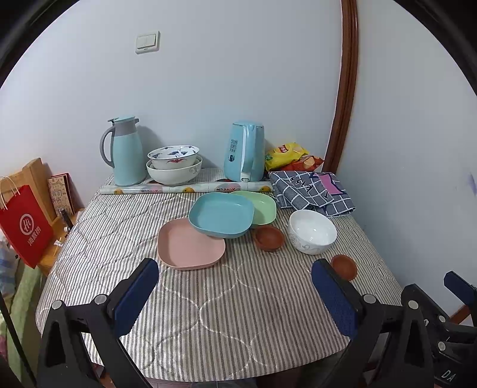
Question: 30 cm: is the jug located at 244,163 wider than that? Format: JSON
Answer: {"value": false}

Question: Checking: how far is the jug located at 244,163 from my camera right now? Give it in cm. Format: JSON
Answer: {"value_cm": 53.6}

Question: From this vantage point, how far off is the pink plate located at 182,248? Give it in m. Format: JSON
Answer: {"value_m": 0.388}

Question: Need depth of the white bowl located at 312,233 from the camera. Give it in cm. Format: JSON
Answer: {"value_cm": 43.1}

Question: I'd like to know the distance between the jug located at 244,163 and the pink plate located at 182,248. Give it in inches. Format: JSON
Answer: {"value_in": 11.9}

